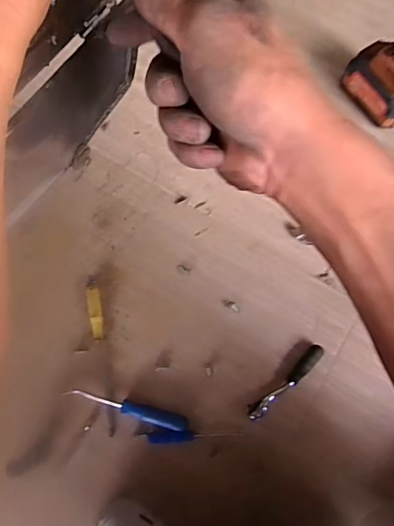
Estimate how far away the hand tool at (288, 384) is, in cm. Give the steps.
Edges: (249, 419), (321, 346)
Physical size parallel to the image plane ≈ 15.3 cm
Size in the image = √((321 - 249)² + (419 - 346)²) = 103 px
Focal length ≈ 430 px
Distance from the camera = focal length · physical size / size in the image = 430 · 15.3 / 103 = 63.9 cm
